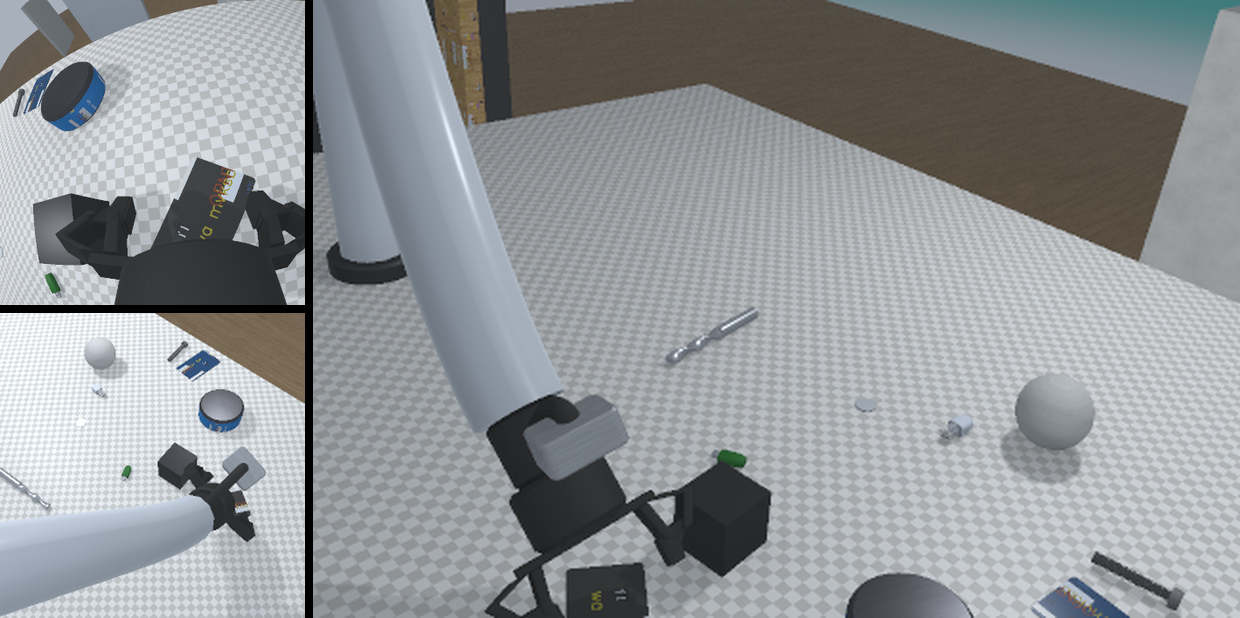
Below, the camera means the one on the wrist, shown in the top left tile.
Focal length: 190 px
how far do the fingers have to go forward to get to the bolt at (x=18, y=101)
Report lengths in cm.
18.2 cm
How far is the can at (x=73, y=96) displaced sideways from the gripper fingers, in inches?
left: 4.6 in
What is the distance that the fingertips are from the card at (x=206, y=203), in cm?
2.3 cm
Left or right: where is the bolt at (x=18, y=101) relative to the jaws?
left
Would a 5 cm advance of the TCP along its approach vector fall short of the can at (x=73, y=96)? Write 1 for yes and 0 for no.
1
